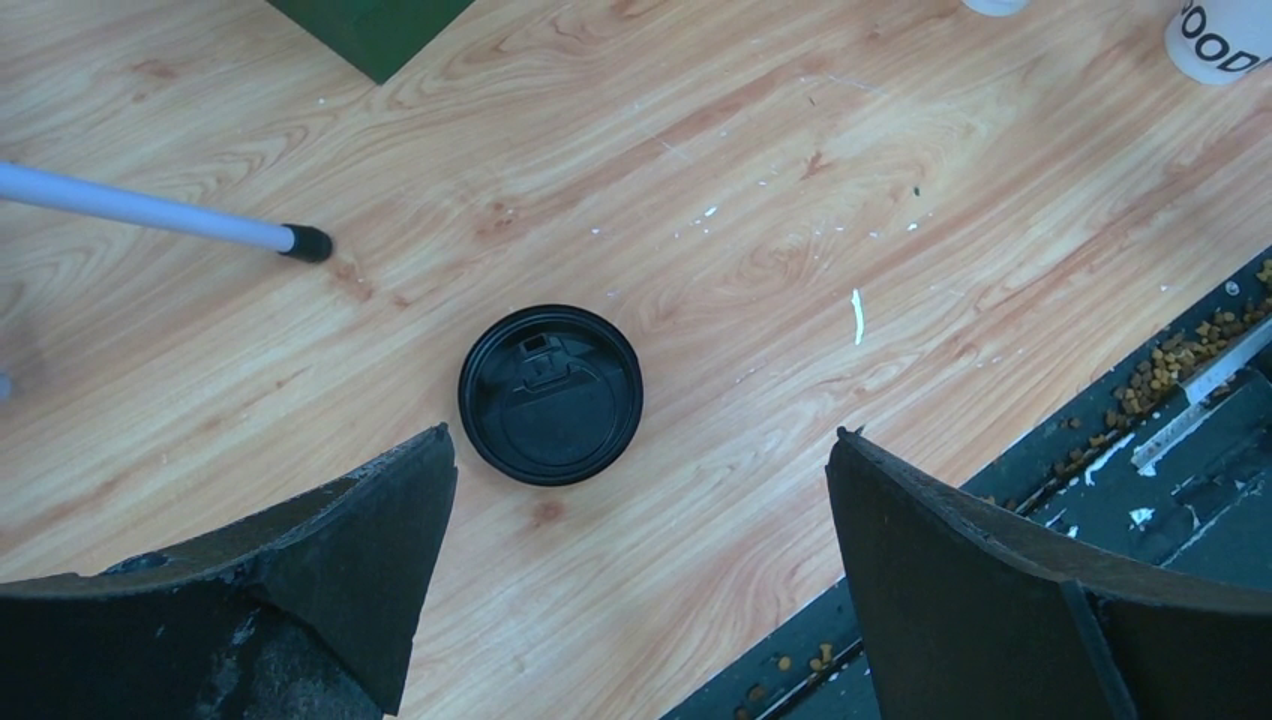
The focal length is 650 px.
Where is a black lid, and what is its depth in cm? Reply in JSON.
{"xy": [549, 378], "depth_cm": 33.8}
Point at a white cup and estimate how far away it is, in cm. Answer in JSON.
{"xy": [1233, 45], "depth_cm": 41.5}
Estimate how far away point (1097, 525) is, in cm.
36.1
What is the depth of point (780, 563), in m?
0.342
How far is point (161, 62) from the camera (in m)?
0.383
